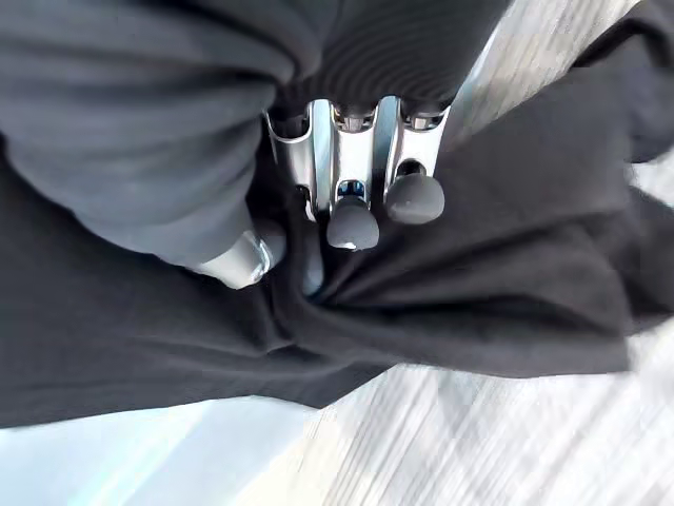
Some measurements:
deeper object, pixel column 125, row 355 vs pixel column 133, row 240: pixel column 125, row 355
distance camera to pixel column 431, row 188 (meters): 0.108
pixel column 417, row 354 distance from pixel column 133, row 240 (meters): 0.117
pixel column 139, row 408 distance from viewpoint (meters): 0.153
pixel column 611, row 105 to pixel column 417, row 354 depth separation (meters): 0.049
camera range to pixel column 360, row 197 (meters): 0.123
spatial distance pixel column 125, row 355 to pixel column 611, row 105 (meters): 0.283
